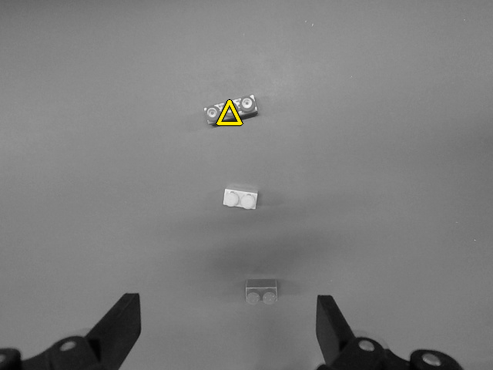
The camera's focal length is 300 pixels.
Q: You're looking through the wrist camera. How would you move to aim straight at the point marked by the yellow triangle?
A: 2.4 cm left; 16.5 cm up
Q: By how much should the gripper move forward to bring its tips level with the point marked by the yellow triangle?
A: 38.5 cm
